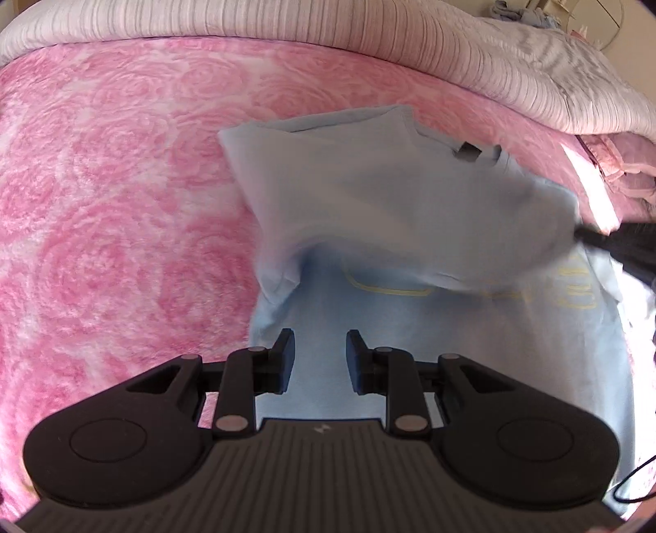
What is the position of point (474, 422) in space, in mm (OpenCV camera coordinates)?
(35, 35, 57)

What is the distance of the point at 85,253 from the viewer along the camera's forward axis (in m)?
0.184

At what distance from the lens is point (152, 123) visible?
27.1 cm

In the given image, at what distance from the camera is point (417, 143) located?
319 mm

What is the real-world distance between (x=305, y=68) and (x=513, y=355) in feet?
1.396

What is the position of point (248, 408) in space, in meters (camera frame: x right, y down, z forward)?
(-0.017, 0.034, 0.068)

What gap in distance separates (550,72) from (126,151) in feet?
3.067

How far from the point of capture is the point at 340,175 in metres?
0.251

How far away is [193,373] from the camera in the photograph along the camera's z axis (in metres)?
0.083

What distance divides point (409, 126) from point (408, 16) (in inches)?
10.02

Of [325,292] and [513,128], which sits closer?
[325,292]

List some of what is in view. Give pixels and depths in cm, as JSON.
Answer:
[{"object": "pale blue sweatshirt", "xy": [410, 213], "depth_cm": 25.9}, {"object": "pink blanket", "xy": [123, 205], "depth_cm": 21.4}]

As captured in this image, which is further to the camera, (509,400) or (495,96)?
(495,96)

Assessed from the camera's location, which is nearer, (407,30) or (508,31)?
(407,30)

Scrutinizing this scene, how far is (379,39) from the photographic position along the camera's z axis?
0.398 meters

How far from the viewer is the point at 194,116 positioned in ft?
0.939

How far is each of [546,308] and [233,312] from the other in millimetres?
286

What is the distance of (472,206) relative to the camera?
286 millimetres
